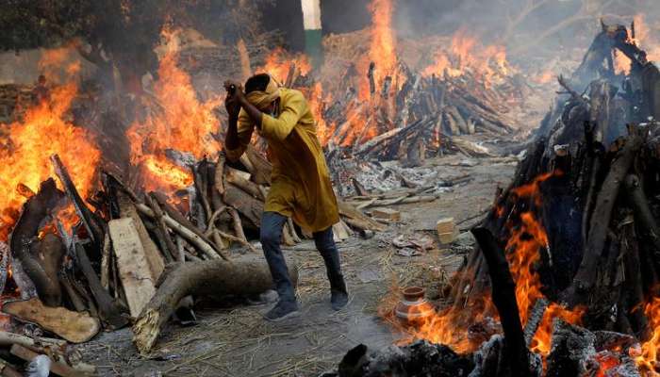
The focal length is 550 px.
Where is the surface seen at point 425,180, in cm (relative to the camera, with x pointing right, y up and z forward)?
(190, 16, 1082)

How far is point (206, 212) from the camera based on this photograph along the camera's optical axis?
7.61 metres

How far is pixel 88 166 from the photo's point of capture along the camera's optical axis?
9312 mm

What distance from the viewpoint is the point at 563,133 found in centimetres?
809

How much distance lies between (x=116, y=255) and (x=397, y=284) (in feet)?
9.50

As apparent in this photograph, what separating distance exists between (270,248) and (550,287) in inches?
91.1

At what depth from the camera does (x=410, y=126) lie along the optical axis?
13344 mm

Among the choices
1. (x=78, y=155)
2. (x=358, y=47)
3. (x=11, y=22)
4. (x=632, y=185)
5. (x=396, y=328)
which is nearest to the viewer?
(x=632, y=185)

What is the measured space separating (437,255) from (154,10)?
1211 centimetres

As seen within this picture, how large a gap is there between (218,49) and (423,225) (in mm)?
11799

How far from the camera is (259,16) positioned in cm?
1859

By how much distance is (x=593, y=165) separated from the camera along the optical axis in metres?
3.74

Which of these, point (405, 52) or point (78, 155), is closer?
point (78, 155)

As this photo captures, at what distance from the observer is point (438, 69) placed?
74.3ft

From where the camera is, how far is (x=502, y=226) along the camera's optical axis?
453cm

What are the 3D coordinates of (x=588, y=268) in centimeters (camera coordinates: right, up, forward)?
(166, -51, 350)

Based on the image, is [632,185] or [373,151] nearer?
[632,185]

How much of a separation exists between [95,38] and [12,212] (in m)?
8.71

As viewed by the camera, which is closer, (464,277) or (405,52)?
(464,277)

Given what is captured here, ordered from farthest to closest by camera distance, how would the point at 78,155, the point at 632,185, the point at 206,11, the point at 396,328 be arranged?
1. the point at 206,11
2. the point at 78,155
3. the point at 396,328
4. the point at 632,185

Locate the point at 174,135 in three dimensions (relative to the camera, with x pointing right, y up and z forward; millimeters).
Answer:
(-3287, 1129, 11555)

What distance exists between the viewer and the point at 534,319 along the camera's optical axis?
2.93m

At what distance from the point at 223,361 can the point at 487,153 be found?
10.0m
